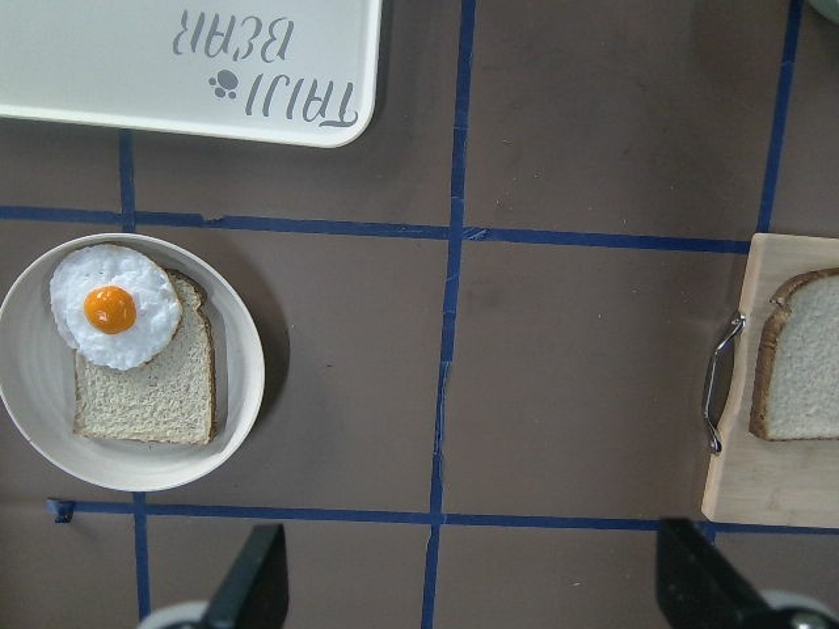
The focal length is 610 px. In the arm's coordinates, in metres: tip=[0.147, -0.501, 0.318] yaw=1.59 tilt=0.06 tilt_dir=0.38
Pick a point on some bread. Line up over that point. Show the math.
Bread: at (796, 372)
Going straight down, the gripper lands at: (430, 328)
Error right in the image ≈ 0.281 m
Error up in the image ≈ -0.035 m
Image right, in the arm's axes = (cos(yaw), sin(yaw)) = (cos(1.59), sin(1.59)) = (-0.019, 1.000)
Image up, in the arm's axes = (-sin(yaw), cos(yaw)) = (-1.000, -0.019)
Move = error right × image right + error up × image up = 0.281 × (-0.019, 1.000) + (-0.035) × (-1.000, -0.019) = (0.030, 0.282) m
Goal = tip + move = (0.147, -0.501) + (0.030, 0.282) = (0.177, -0.219) m
Distance to move = √(0.030² + 0.282²) = 0.284 m
Lined up already (within 0.02 m)? 0.284 ≥ 0.02, so no
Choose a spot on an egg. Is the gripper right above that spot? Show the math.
Egg: at (114, 304)
Going straight down, the gripper lands at: (430, 328)
Error right in the image ≈ -0.224 m
Error up in the image ≈ 0.028 m
Image right, in the arm's axes = (cos(yaw), sin(yaw)) = (cos(1.59), sin(1.59)) = (-0.019, 1.000)
Image up, in the arm's axes = (-sin(yaw), cos(yaw)) = (-1.000, -0.019)
Move = error right × image right + error up × image up = -0.224 × (-0.019, 1.000) + 0.028 × (-1.000, -0.019) = (-0.024, -0.225) m
Goal = tip + move = (0.147, -0.501) + (-0.024, -0.225) = (0.123, -0.726) m
Distance to move = √((-0.024)² + (-0.225)²) = 0.226 m
Lined up (within 0.02 m)? 0.226 ≥ 0.02, so no
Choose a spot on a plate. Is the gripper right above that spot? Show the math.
Plate: at (36, 366)
Going straight down, the gripper lands at: (430, 328)
Error right in the image ≈ -0.301 m
Error up in the image ≈ -0.021 m
Image right, in the arm's axes = (cos(yaw), sin(yaw)) = (cos(1.59), sin(1.59)) = (-0.019, 1.000)
Image up, in the arm's axes = (-sin(yaw), cos(yaw)) = (-1.000, -0.019)
Move = error right × image right + error up × image up = -0.301 × (-0.019, 1.000) + (-0.021) × (-1.000, -0.019) = (0.027, -0.301) m
Goal = tip + move = (0.147, -0.501) + (0.027, -0.301) = (0.174, -0.802) m
Distance to move = √(0.027² + (-0.301)²) = 0.302 m
Lined up (within 0.02 m)? 0.302 ≥ 0.02, so no
